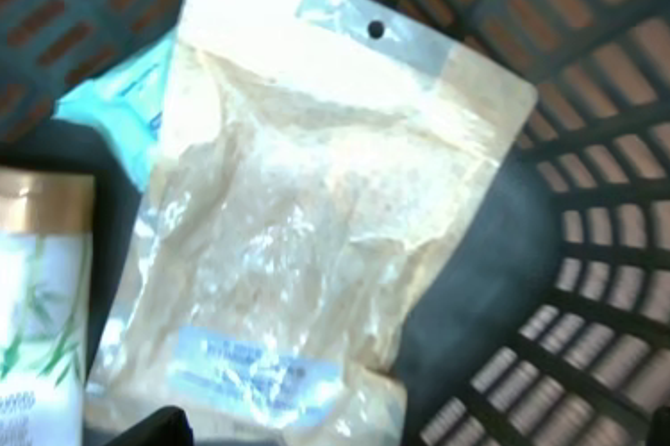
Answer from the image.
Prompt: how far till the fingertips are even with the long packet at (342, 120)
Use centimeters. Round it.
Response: 19 cm.

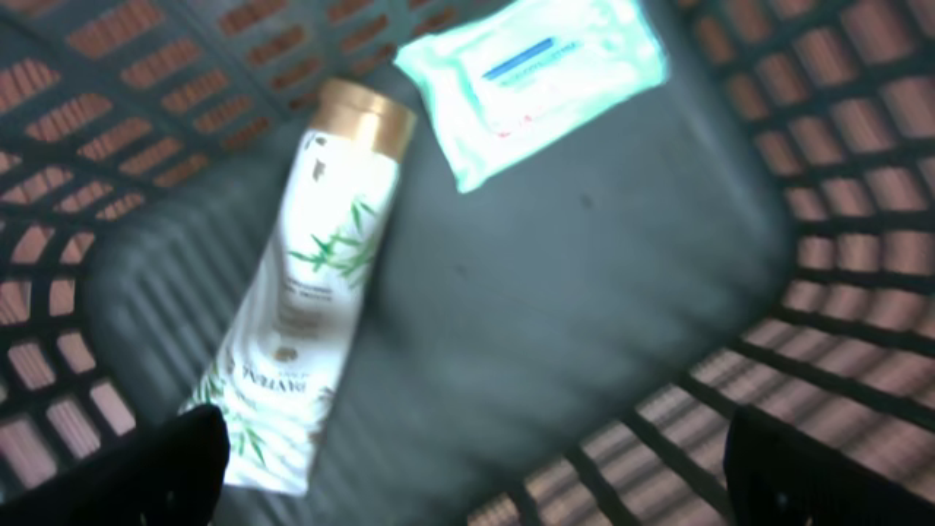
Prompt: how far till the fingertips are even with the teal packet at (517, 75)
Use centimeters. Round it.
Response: 20 cm.

